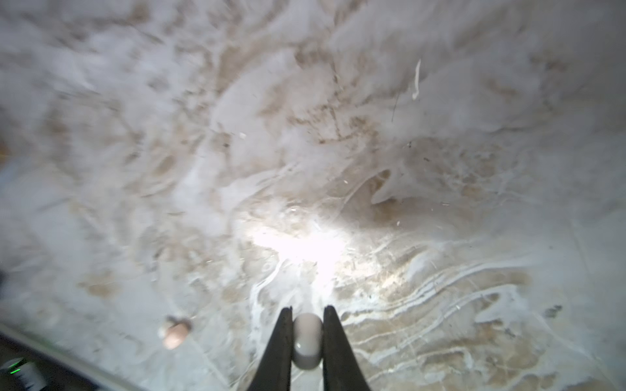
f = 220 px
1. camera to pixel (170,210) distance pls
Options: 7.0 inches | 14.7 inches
7.0 inches
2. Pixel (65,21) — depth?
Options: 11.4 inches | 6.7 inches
6.7 inches
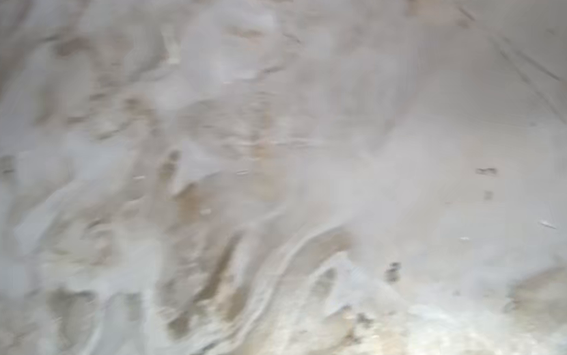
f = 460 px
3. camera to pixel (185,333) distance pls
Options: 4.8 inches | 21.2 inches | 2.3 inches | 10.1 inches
10.1 inches
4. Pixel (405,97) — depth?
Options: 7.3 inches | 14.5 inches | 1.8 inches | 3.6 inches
7.3 inches
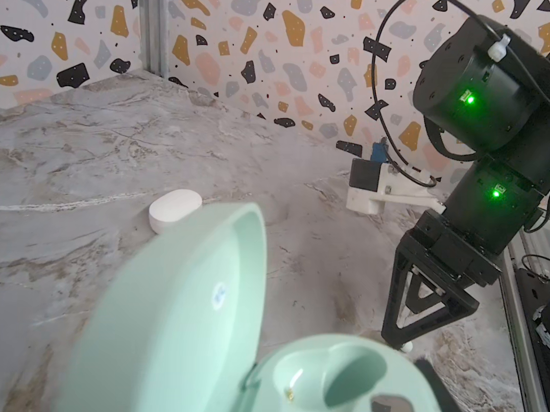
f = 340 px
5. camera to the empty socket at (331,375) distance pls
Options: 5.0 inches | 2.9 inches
2.9 inches
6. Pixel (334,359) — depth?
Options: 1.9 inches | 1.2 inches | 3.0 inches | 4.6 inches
3.0 inches
